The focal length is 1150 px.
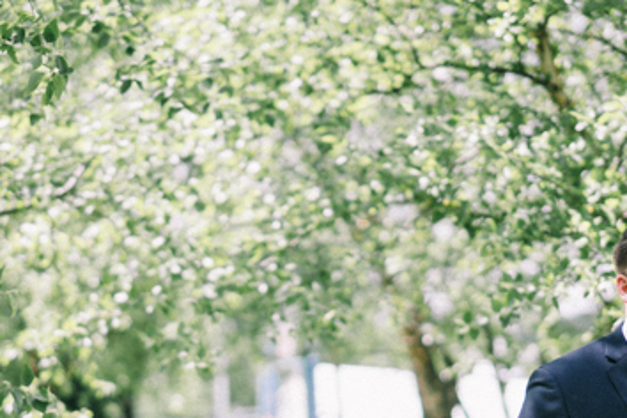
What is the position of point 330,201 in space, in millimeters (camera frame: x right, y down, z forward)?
(85, -39, 5987)

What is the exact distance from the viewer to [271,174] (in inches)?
279

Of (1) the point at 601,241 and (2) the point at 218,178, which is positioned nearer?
(1) the point at 601,241

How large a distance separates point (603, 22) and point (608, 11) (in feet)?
2.55

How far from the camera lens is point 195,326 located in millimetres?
6487

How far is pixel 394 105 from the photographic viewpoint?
675 cm

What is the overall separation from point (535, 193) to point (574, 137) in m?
0.36

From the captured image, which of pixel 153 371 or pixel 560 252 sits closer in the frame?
pixel 560 252

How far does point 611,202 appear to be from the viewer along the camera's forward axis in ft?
14.2

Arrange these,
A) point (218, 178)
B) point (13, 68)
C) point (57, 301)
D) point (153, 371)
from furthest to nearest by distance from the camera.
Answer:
point (153, 371) > point (57, 301) > point (218, 178) > point (13, 68)

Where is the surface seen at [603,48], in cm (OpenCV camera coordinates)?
(150, -82, 612)

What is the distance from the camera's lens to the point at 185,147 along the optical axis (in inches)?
234

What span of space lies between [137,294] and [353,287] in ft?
4.50

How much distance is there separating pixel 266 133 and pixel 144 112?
902mm

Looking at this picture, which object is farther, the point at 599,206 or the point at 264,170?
the point at 264,170

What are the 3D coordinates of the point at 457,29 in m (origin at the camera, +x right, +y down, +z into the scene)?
(0.72, -0.89, 5.87)

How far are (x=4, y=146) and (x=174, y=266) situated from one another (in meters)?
1.05

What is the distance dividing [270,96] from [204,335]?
4.90 feet

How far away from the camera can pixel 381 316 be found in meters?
13.6

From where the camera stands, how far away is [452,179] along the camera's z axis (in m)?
5.41

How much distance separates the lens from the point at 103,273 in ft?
20.6

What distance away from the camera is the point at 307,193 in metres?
5.99

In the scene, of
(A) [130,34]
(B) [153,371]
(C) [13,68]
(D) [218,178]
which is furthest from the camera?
(B) [153,371]
